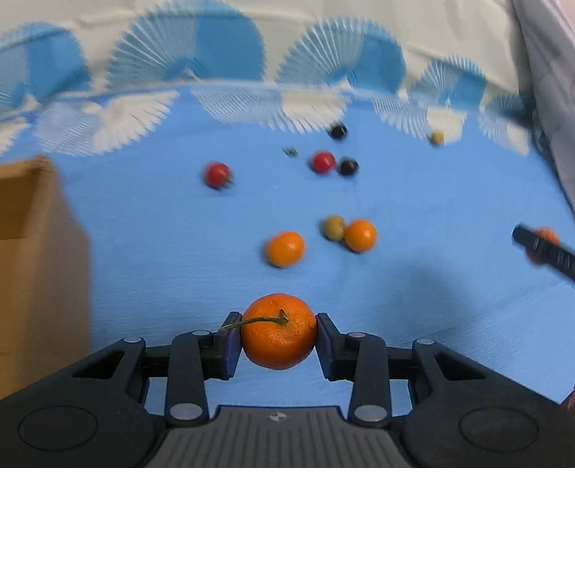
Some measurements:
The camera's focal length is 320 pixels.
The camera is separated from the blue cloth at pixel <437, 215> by 42 centimetres.
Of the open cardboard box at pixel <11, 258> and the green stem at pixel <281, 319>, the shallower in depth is the green stem.
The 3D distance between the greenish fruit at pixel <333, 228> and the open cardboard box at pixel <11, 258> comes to 37 centimetres.
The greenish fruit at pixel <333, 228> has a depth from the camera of 36 centimetres.
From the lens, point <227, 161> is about 40 centimetres away.
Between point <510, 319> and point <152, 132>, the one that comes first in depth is point <510, 319>.
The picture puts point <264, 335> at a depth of 13 centimetres.
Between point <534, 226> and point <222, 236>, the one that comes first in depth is point <222, 236>.
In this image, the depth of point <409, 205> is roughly 42 centimetres.
